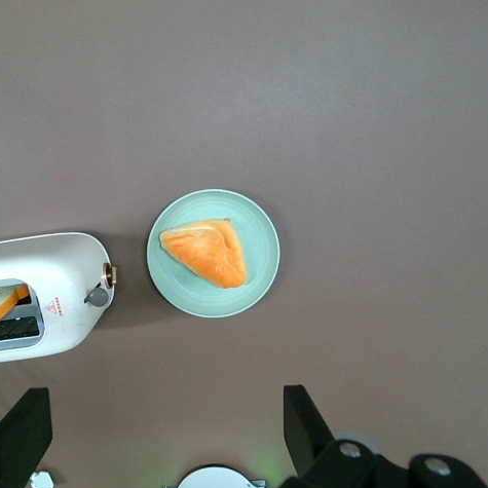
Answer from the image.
distance from fingertips to the toaster (centimetres)?
Answer:
34.9 cm.
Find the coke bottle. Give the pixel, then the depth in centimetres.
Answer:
Coke bottle not found.
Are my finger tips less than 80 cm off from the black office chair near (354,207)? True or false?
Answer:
Black office chair not visible.
